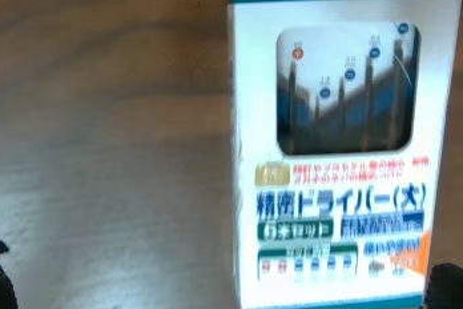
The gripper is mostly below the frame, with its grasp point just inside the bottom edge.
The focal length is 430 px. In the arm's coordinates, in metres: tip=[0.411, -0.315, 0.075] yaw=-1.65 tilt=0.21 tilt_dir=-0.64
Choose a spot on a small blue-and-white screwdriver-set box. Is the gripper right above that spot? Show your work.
Small blue-and-white screwdriver-set box: pixel (345, 5)
Going straight down, the gripper lands at: (192, 178)
Offset right in the picture ≈ 0.048 m
Offset up in the picture ≈ 0.066 m
Picture right, in the arm's axes = (cos(yaw), sin(yaw)) = (cos(-1.65), sin(-1.65)) = (-0.079, -0.997)
Picture up, in the arm's axes = (-sin(yaw), cos(yaw)) = (0.997, -0.079)
Move = offset right · picture right + offset up · picture up = 0.048 · (-0.079, -0.997) + 0.066 · (0.997, -0.079) = (0.062, -0.053) m
Target = tip + move = (0.411, -0.315) + (0.062, -0.053) = (0.473, -0.368) m
Distance to move = √(0.062² + (-0.053)²) = 0.082 m
Lined up (within 0.02 m)? 0.082 ≥ 0.02, so no
